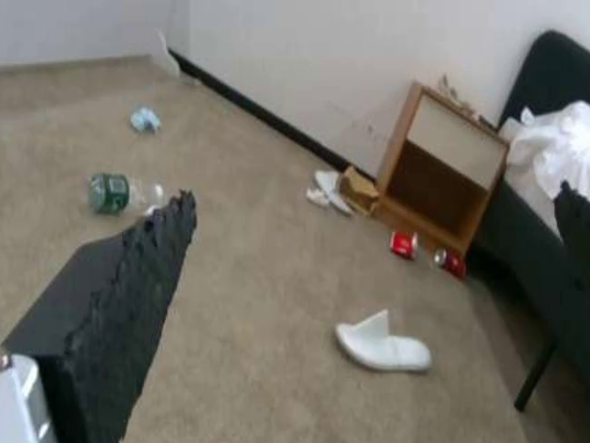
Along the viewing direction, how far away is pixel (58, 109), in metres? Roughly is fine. 1.23 metres
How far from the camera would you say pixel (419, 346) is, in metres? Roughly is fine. 1.07 metres
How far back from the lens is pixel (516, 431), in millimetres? 1032 millimetres
